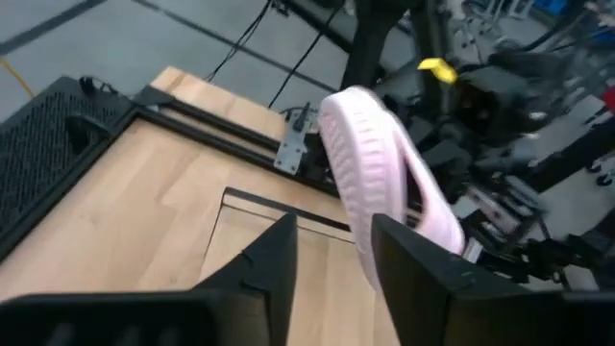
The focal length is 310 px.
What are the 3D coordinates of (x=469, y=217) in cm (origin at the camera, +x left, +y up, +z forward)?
(-13.5, -3.5, 26.1)

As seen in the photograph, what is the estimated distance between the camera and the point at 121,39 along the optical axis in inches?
77.22

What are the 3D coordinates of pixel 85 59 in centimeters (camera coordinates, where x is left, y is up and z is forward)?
(128.6, 66.8, 175.7)

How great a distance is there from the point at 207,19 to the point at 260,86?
85.0 centimetres

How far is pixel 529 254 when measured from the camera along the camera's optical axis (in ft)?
2.444

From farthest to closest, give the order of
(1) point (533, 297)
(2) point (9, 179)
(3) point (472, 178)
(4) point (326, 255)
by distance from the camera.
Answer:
1. (2) point (9, 179)
2. (4) point (326, 255)
3. (3) point (472, 178)
4. (1) point (533, 297)

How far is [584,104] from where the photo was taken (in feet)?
13.492

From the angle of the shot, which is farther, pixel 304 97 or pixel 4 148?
pixel 304 97

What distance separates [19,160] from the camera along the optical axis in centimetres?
69.5

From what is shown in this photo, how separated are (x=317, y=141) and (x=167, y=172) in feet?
0.931

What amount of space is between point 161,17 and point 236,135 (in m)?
2.132

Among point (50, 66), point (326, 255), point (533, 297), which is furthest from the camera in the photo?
point (50, 66)

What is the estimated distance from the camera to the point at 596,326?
0.037 metres

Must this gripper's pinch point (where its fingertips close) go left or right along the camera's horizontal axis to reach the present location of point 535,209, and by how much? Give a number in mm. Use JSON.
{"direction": "right", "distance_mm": 155}

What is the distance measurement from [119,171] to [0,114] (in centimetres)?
140.4

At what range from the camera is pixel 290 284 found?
85 millimetres

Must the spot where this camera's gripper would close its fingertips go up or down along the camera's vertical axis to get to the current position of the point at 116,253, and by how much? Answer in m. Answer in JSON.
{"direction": "down", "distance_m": 0.094}

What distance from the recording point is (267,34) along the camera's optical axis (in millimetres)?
2467

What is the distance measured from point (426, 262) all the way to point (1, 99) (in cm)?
204.3

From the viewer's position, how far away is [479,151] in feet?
0.851

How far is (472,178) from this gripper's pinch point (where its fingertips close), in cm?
19.1

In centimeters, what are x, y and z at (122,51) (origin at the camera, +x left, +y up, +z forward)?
(115.8, 76.9, 190.1)

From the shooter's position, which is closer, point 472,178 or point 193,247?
point 472,178

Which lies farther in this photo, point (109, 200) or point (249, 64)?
point (249, 64)

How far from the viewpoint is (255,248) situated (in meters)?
0.078

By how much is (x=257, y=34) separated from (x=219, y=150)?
81.84 inches

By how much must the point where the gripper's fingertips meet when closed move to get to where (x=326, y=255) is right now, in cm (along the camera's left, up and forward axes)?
(-2.0, -12.7, 46.5)
